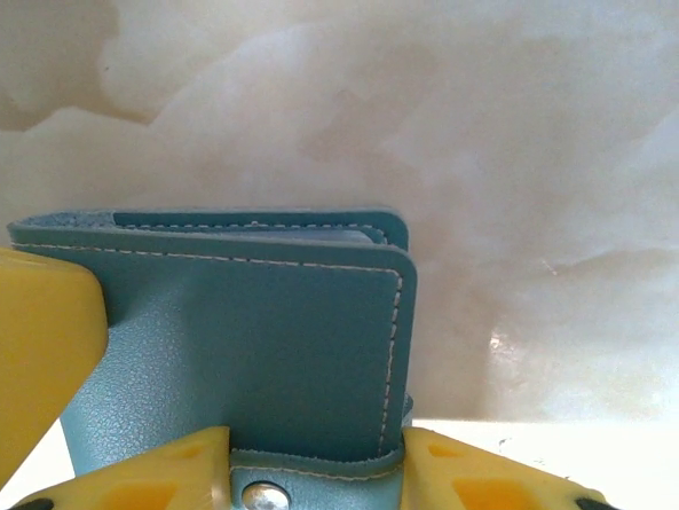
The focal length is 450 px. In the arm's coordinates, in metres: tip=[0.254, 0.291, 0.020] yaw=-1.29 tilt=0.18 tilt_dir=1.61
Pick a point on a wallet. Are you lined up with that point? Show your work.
Wallet: at (260, 323)
Going straight down, the gripper lands at: (315, 450)
Offset right in the picture: about -0.009 m
Offset up in the picture: about 0.032 m
Picture right, in the arm's axes = (cos(yaw), sin(yaw)) = (cos(-1.29), sin(-1.29)) = (0.277, -0.961)
Picture up, in the arm's axes = (-sin(yaw), cos(yaw)) = (0.961, 0.277)
Move = offset right * picture right + offset up * picture up = -0.009 * (0.277, -0.961) + 0.032 * (0.961, 0.277) = (0.028, 0.018) m
Target = tip + move = (0.254, 0.291) + (0.028, 0.018) = (0.282, 0.309) m
Distance to move = sqrt(0.028^2 + 0.018^2) = 0.033 m
Lined up (within 0.02 m)? 0.033 >= 0.02, so no
